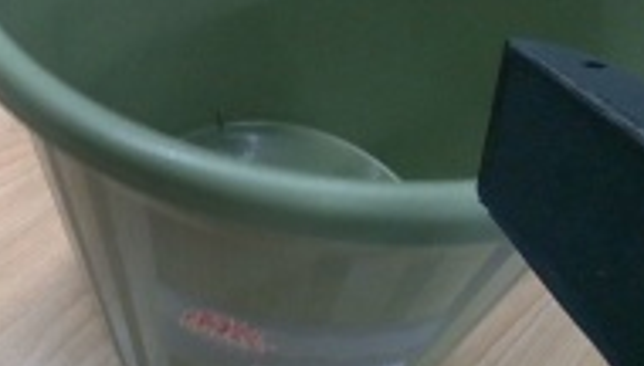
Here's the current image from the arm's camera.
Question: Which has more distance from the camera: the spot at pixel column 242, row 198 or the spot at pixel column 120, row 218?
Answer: the spot at pixel column 120, row 218

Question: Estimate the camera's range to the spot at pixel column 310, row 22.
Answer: about 334 mm

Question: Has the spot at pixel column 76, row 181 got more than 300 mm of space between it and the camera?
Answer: no

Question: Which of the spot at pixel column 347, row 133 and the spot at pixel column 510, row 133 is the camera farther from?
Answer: the spot at pixel column 347, row 133

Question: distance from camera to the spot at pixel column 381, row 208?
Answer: about 134 mm

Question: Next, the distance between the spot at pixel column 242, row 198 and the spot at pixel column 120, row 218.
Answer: about 55 mm

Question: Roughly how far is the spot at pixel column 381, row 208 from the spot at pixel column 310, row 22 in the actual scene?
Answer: about 215 mm

